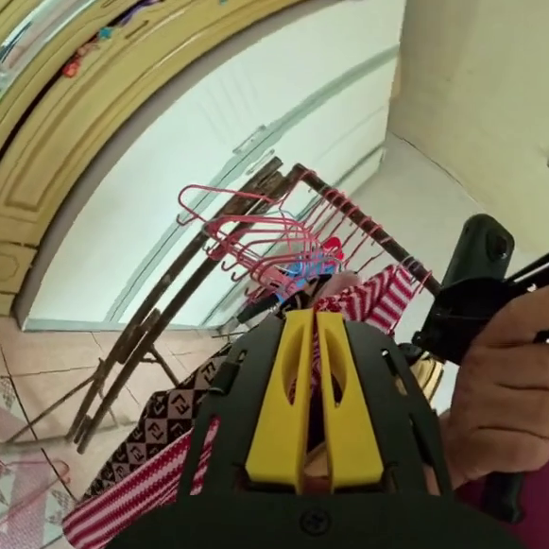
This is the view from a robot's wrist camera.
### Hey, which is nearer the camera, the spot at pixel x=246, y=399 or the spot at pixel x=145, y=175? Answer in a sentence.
Comparing the spot at pixel x=246, y=399 and the spot at pixel x=145, y=175, the smaller distance from the camera belongs to the spot at pixel x=246, y=399.

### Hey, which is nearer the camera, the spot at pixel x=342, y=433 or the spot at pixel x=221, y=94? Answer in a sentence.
Comparing the spot at pixel x=342, y=433 and the spot at pixel x=221, y=94, the smaller distance from the camera belongs to the spot at pixel x=342, y=433.

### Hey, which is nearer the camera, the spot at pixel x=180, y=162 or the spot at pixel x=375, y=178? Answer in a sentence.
Comparing the spot at pixel x=180, y=162 and the spot at pixel x=375, y=178, the smaller distance from the camera belongs to the spot at pixel x=180, y=162.

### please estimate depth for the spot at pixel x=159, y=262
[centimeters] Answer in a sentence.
The z-distance from the camera to the spot at pixel x=159, y=262 is 225 cm.

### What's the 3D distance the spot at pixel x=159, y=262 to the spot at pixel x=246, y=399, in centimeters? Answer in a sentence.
The spot at pixel x=246, y=399 lies at a distance from the spot at pixel x=159, y=262 of about 240 cm.

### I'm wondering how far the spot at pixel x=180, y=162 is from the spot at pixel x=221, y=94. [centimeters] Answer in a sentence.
The distance of the spot at pixel x=221, y=94 from the spot at pixel x=180, y=162 is about 51 cm.

